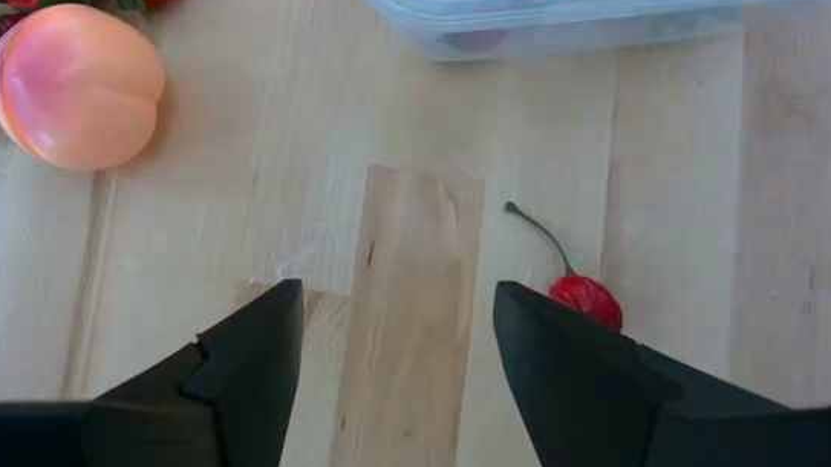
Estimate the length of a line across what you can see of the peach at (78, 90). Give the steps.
True size ≈ 5.2 cm
Edge pixels: (78, 5), (78, 169)
Size in the image = 169 - 5 = 164 px
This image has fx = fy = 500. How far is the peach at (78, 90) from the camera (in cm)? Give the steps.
Depth = focal length · true size / size in the image = 500 · 5.2 / 164 = 15.9 cm
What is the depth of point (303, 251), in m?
0.183
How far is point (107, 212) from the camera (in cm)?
18.7
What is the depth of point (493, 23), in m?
0.126
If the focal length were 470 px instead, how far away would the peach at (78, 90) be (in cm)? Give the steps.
Depth = focal length · true size / size in the image = 470 · 5.2 / 164 = 14.9 cm
